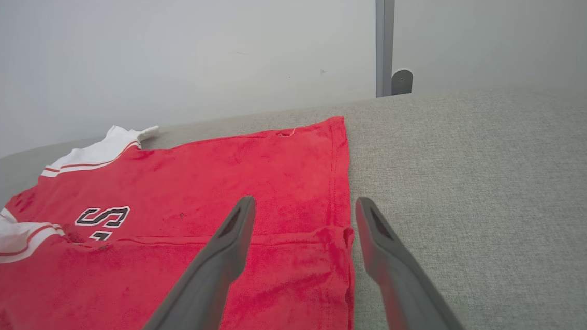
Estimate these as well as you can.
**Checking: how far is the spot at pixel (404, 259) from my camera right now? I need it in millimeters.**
Around 75 millimeters.

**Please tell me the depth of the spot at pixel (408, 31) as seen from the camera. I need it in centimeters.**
It's roughly 49.7 centimeters from the lens.

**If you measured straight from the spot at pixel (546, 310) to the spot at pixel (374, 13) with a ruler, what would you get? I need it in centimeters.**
Best guess: 42.9 centimeters.

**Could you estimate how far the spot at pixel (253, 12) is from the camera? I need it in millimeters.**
That's 423 millimeters.

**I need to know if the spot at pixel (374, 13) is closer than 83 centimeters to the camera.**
yes

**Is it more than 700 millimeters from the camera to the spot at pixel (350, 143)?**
no

